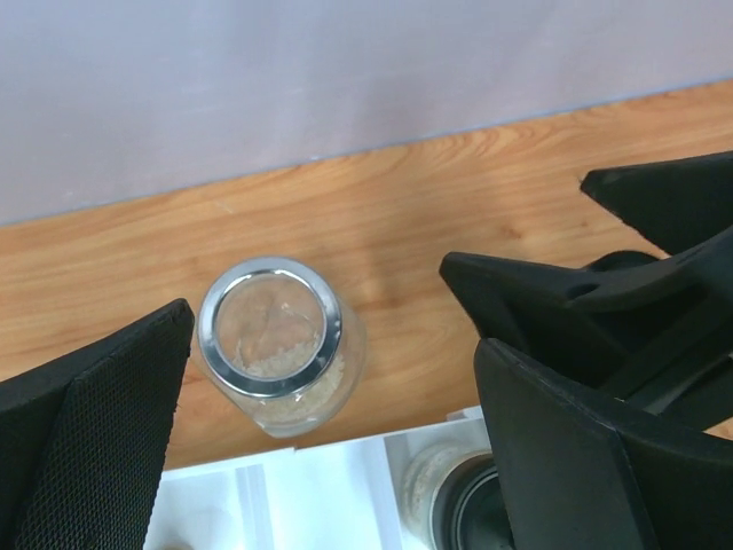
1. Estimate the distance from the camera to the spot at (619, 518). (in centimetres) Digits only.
7.8
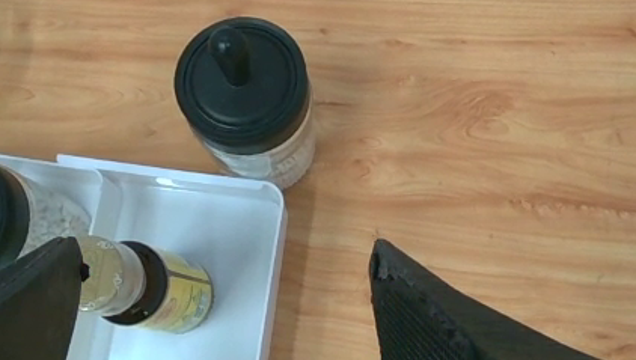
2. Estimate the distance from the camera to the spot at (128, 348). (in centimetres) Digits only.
37.2
